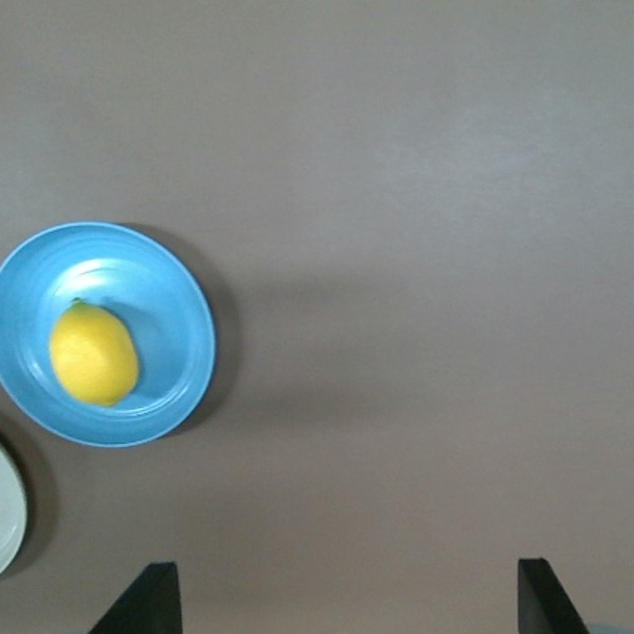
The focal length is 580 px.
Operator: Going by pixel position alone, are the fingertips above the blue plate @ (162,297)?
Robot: No
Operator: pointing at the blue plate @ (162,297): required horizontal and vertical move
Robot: 7.2 in to the left; 2.9 in up
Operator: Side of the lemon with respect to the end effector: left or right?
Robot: Left
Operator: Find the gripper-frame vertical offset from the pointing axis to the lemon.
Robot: 1.1 in up
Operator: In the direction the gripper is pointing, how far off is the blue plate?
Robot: Approximately 13.9 in
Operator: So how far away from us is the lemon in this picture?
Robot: Approximately 18.0 in
